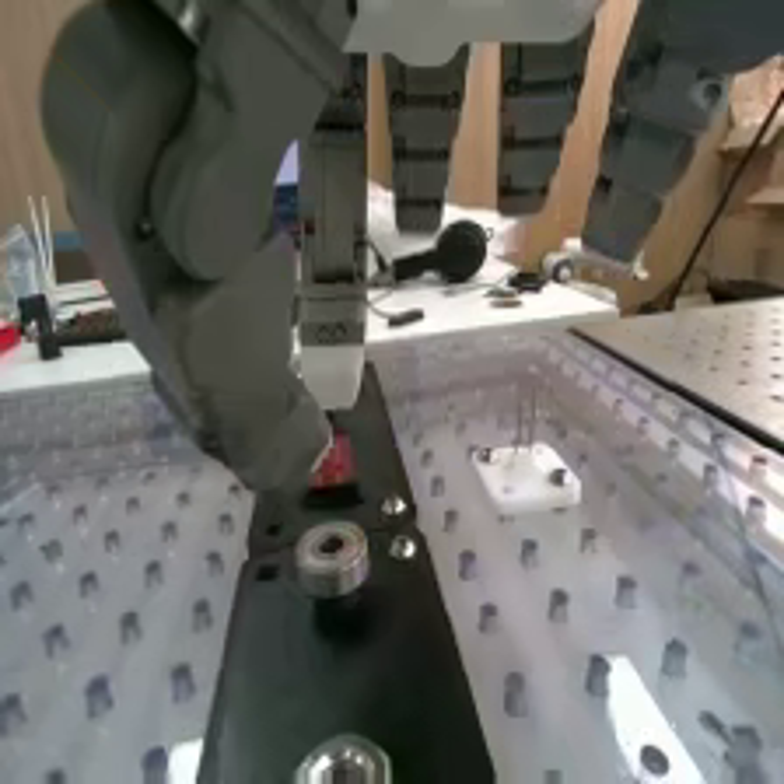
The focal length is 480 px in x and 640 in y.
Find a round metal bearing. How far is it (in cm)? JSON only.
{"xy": [334, 558], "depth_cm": 14.7}
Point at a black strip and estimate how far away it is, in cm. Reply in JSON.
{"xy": [411, 673], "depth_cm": 13.2}
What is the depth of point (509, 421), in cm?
27.9
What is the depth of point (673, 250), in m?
2.826
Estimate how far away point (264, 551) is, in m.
0.181
